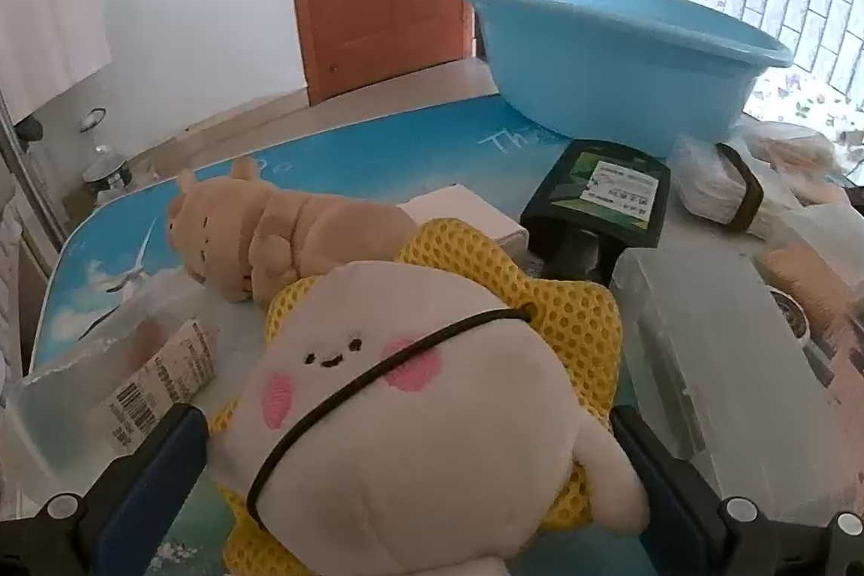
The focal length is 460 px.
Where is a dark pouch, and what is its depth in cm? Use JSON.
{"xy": [608, 200], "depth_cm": 19.0}
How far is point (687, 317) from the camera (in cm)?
12.8
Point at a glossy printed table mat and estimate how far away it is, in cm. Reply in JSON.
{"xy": [112, 267], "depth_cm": 21.7}
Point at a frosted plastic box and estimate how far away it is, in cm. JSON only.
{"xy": [721, 359], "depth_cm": 11.4}
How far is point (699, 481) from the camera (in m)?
0.068
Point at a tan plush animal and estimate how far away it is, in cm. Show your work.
Pixel: (278, 230)
Edges: (265, 303), (301, 191)
Size in pixels = √((301 - 265)² + (303 - 191)²) = 118 px
Physical size ≈ 4.4 cm
Depth = focal length × physical size / size in pixels = 460 × 4.4 / 118 = 17.2 cm
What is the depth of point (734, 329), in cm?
12.2
